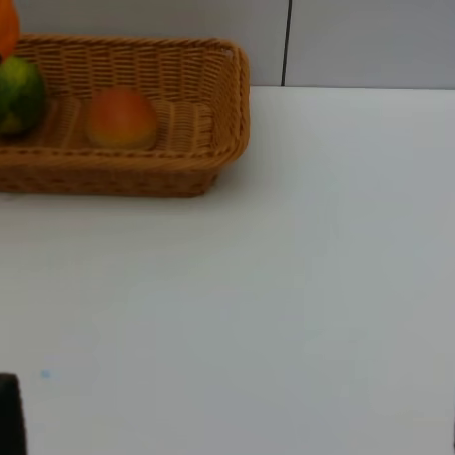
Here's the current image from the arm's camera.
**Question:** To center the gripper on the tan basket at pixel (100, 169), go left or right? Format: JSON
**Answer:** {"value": "left"}

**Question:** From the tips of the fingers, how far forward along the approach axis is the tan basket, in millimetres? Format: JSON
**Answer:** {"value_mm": 394}

